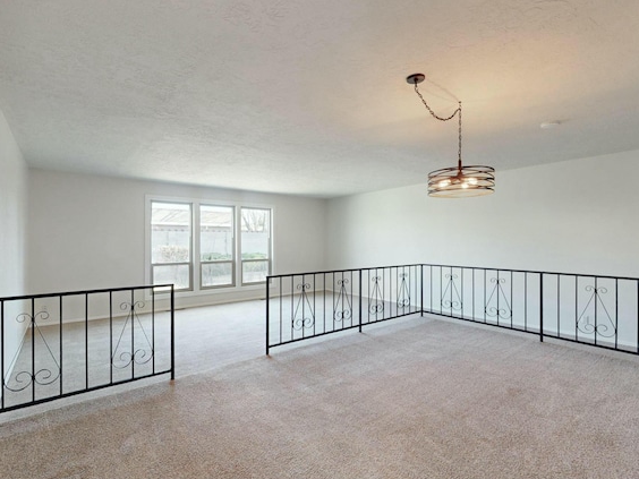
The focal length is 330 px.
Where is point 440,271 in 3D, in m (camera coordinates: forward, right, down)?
(6.38, 2.25, 0.60)

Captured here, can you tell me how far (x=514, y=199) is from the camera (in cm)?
550

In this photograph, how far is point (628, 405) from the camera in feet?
8.95

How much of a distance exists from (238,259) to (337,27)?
5999 millimetres

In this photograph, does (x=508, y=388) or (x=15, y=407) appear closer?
(x=15, y=407)

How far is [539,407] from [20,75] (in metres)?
4.56

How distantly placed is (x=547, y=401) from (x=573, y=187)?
3.47 m

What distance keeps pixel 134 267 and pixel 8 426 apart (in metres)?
3.94

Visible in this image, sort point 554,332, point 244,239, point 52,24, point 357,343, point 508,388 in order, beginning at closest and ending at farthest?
point 52,24, point 508,388, point 357,343, point 554,332, point 244,239

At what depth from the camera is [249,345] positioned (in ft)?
13.7

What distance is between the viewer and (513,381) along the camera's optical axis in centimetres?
317

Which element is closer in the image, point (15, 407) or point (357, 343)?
point (15, 407)

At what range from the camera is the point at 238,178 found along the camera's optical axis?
587 centimetres

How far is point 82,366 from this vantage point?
345 centimetres

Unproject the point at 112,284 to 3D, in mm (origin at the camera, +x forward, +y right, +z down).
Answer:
(5733, -3642, 797)

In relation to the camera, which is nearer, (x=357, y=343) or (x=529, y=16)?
(x=529, y=16)

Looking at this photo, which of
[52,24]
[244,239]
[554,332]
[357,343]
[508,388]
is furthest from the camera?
[244,239]

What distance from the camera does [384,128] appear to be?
3.46 meters

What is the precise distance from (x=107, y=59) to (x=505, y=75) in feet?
8.79

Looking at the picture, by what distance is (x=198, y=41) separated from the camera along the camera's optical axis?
1.92 meters

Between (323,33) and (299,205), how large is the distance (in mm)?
6537

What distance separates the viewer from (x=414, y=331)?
4815mm

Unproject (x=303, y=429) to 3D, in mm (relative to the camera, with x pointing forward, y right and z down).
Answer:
(2323, -119, 1323)
